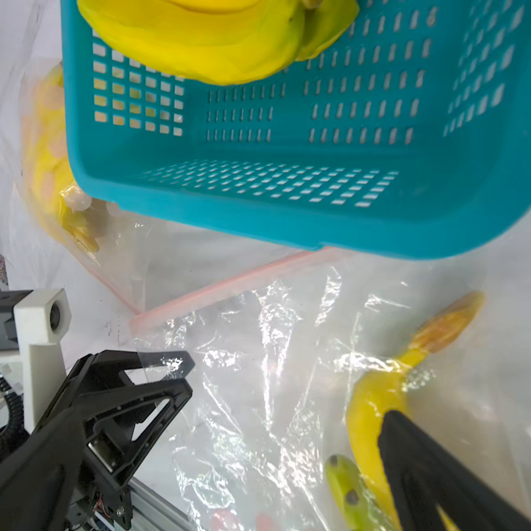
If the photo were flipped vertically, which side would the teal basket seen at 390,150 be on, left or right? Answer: right
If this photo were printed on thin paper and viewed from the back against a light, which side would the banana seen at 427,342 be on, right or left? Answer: left
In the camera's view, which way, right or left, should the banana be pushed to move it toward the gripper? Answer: left
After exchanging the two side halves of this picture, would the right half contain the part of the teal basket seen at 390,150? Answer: no
